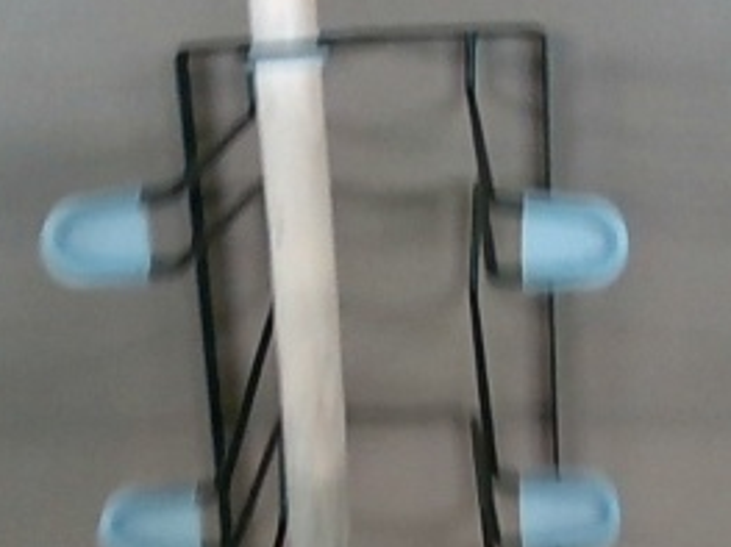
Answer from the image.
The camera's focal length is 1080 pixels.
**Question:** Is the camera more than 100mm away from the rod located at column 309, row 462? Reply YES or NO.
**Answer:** YES

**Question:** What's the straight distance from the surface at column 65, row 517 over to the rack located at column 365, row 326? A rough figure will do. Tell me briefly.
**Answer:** Straight line: 144mm.

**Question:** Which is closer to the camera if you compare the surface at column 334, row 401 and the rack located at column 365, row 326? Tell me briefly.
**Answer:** It's the surface at column 334, row 401.

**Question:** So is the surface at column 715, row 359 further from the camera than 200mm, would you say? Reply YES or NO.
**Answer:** YES

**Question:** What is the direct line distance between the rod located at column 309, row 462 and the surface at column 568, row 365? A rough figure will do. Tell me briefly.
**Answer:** Close to 195mm.

